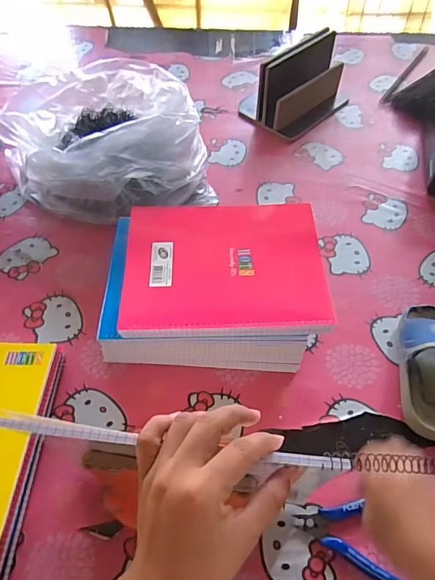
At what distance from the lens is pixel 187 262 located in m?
0.546

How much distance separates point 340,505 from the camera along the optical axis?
443 mm

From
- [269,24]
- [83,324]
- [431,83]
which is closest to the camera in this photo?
[83,324]

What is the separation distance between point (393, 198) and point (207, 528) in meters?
0.649

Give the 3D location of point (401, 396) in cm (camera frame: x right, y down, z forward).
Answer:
(22.3, 13.0, 51.1)

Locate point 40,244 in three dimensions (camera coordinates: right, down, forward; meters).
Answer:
(-0.276, -0.070, 0.670)

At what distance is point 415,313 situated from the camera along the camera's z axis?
576 millimetres

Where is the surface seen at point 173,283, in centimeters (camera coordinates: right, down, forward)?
(-5.4, -0.8, 52.8)

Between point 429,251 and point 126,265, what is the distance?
0.466m

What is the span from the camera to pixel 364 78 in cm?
95.9

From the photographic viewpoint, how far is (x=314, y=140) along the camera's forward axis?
0.831 metres

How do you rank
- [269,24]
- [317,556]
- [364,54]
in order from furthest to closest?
[269,24] > [364,54] > [317,556]

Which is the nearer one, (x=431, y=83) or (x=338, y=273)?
(x=338, y=273)

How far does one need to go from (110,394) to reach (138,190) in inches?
12.03

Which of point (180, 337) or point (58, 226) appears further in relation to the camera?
point (58, 226)

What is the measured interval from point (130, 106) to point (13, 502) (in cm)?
58.5

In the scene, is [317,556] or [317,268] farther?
[317,268]

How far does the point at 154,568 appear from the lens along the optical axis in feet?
0.795

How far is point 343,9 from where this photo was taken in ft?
5.093

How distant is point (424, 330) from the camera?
526 mm

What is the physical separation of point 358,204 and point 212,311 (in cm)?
36.9

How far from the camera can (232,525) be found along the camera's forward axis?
0.253 metres

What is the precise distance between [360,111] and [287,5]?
91.3 centimetres
